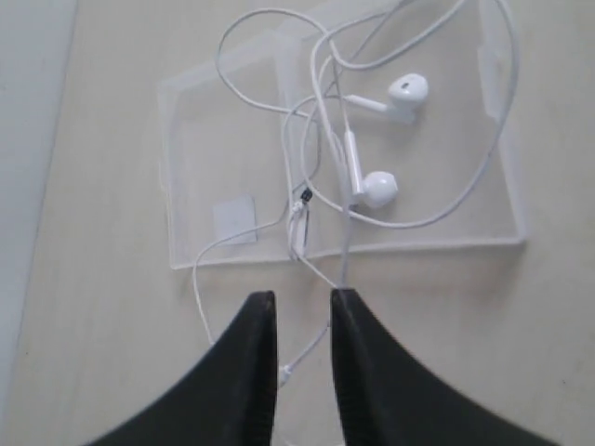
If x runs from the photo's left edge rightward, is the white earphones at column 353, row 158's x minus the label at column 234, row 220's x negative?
no

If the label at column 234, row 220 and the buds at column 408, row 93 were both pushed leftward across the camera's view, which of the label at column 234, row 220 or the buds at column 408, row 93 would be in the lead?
the label

